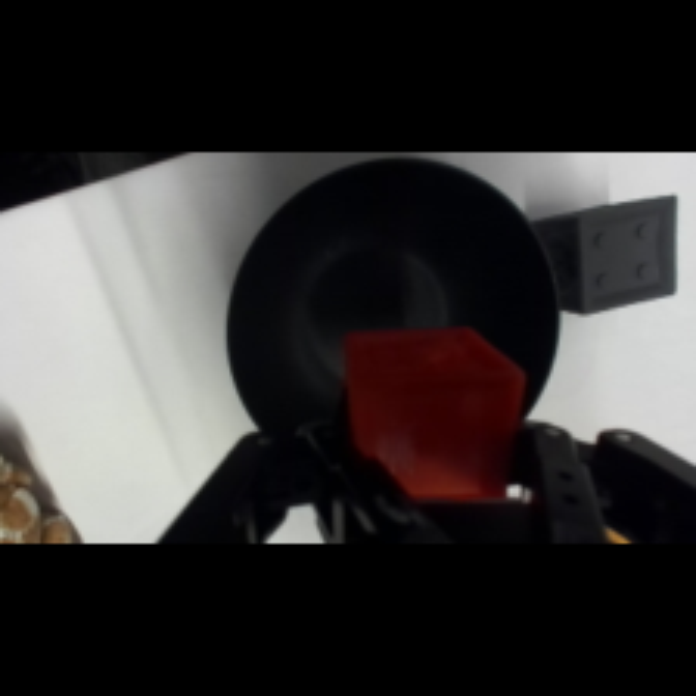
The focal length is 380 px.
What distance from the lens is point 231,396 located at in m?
0.26

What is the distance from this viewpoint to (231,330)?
19.3 cm

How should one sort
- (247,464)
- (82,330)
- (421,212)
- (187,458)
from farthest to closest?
(187,458) > (82,330) > (421,212) > (247,464)

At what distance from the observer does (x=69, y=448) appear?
0.26 metres

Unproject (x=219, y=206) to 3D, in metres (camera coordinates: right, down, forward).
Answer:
(-0.082, -0.093, 0.238)

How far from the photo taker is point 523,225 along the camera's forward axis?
0.19 m

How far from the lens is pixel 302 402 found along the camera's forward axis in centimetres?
23.8

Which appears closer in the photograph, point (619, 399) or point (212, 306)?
point (212, 306)

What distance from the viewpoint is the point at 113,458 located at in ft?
0.88

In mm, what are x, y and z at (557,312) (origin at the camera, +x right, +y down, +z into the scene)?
(111, -22, 200)

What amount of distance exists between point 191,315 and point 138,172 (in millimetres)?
91

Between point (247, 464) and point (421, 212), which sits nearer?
point (247, 464)

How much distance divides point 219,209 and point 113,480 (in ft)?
0.68

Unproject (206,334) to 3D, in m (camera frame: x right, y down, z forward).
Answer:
(-0.096, -0.013, 0.254)

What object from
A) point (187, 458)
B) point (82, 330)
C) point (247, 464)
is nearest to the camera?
point (247, 464)

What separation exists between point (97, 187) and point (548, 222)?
27.5cm

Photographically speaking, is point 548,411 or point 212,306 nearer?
point 212,306

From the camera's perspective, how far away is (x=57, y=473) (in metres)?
0.27

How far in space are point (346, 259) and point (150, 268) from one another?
126 millimetres

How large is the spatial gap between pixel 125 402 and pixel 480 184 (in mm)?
259

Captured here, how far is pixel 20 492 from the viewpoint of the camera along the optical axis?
9.63 inches

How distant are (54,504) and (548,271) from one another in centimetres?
36.0

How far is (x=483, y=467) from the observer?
12.3 centimetres
